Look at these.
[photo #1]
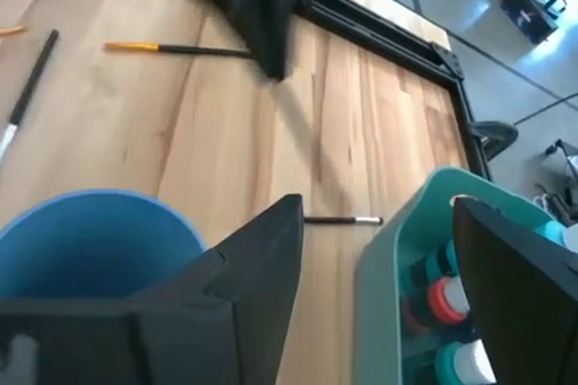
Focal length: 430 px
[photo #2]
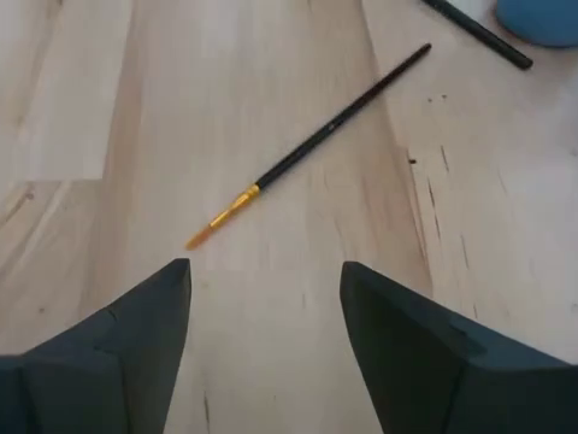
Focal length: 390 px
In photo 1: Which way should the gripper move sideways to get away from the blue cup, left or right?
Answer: Right
